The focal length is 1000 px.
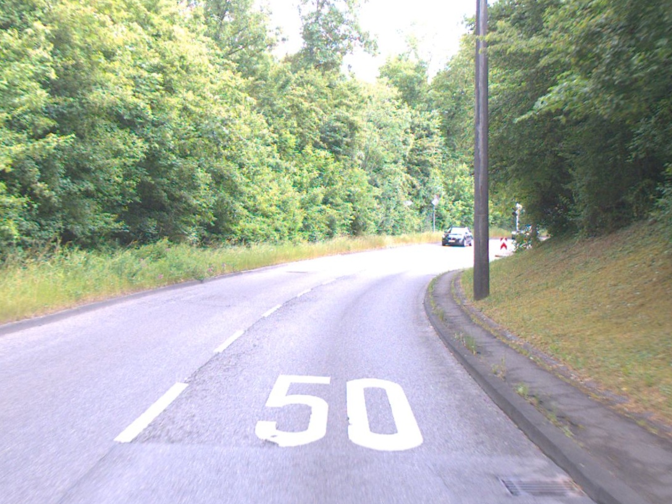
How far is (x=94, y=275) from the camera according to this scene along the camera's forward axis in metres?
20.7

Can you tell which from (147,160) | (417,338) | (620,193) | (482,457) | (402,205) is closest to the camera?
(482,457)

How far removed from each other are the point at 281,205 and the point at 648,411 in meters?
39.6

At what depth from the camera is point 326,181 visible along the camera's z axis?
56079 millimetres

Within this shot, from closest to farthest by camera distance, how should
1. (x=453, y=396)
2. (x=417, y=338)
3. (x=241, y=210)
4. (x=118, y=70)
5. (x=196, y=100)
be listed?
(x=453, y=396) < (x=417, y=338) < (x=118, y=70) < (x=196, y=100) < (x=241, y=210)

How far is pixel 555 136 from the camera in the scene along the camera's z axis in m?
29.2

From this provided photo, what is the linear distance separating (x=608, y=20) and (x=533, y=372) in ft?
21.3

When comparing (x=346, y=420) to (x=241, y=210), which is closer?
(x=346, y=420)

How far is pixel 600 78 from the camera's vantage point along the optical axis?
487 inches

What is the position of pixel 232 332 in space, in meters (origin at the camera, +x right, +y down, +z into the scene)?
(-1.76, 1.30, 16.88)

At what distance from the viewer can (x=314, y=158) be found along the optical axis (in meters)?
54.4

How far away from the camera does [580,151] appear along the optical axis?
26.4 meters

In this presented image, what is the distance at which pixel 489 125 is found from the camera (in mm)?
26452

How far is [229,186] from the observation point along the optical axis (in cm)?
3655

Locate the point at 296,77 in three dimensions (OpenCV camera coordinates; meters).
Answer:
(-2.58, -10.75, 64.30)

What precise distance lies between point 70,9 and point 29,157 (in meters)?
3.27

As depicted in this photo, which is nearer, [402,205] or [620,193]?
[620,193]

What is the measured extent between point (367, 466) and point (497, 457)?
1062 mm

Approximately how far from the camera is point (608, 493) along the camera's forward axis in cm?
627

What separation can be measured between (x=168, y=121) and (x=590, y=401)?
69.9 ft

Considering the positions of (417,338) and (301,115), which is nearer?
(417,338)

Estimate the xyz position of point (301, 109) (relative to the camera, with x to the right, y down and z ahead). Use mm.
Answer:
(-1907, -7565, 55349)

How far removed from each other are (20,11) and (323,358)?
35.3ft
